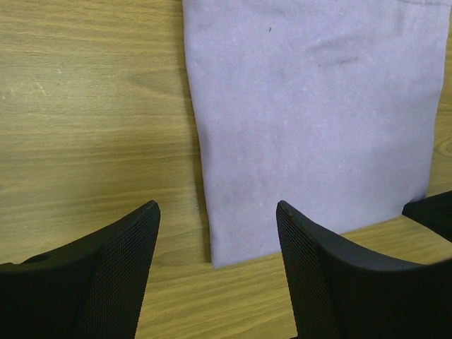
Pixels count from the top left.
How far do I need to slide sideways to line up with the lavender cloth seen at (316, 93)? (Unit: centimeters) right by 8.4
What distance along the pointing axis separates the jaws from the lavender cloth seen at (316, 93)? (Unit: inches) 5.0
